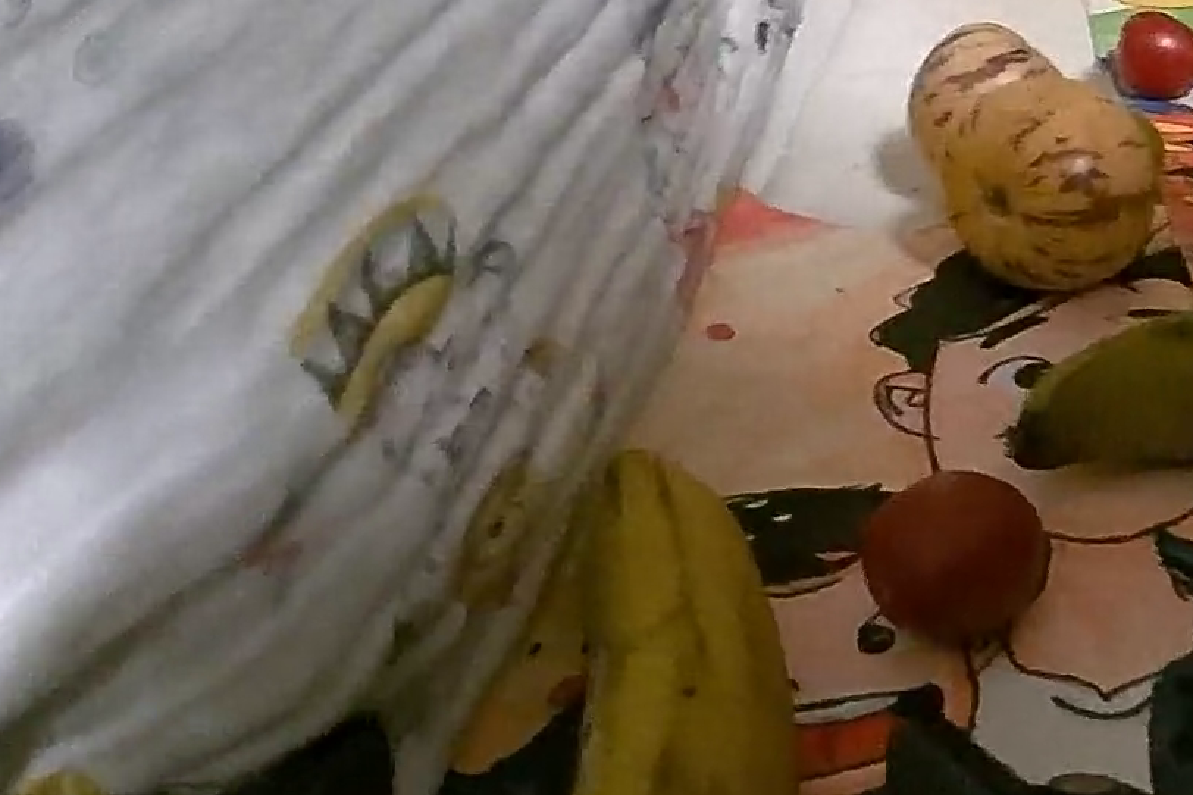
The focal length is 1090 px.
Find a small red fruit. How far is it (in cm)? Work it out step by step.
Position in the image: (958, 554)
Edges: (917, 481), (996, 637)
Size in the image = √((996 − 917)² + (637 − 481)²) = 175 px
True size ≈ 3.0 cm
Distance = focal length × true size / size in the image = 1090 × 3.0 / 175 = 18.7 cm
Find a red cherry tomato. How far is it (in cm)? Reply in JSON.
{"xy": [1161, 56], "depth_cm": 32.4}
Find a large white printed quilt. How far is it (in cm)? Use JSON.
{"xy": [125, 9], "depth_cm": 9.3}
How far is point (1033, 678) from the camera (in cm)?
17.4
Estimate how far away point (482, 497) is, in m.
0.153
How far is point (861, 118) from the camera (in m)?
0.376
